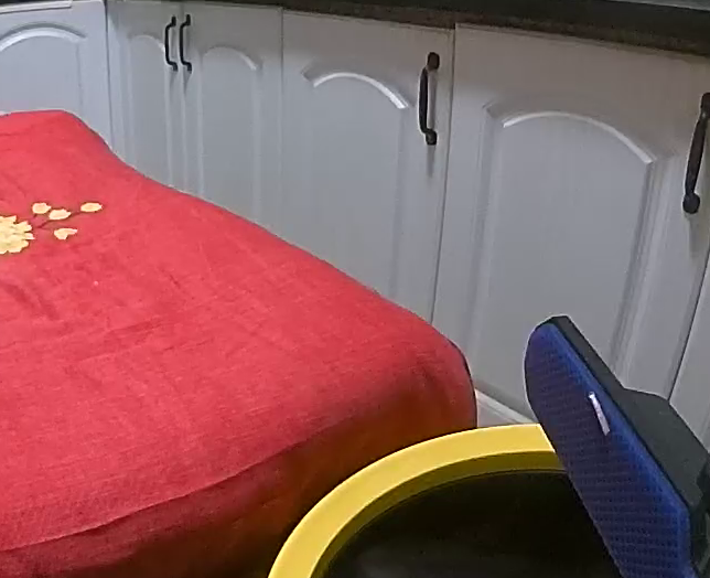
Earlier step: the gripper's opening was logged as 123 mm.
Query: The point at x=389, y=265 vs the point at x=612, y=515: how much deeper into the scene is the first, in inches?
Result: 39.0
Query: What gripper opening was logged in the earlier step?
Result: 123 mm
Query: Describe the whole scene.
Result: A red cloth with a yellow flower design covers a large surface on the left, in front of a row of white cabinets with dark handles. A dark countertop edge runs above the cabinets. At the lower right, a blue and black gripper part is over a round object with a yellow rim and a dark inside.
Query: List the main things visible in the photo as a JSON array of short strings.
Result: ["white cabinets", "dark cabinet handles", "dark countertop edge", "red cloth with yellow flower design", "round yellow-rimmed object with a dark inside", "blue and black gripper part"]
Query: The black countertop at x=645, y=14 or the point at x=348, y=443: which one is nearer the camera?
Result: point at x=348, y=443
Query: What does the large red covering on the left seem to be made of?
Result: It seems to be made of woven fabric.
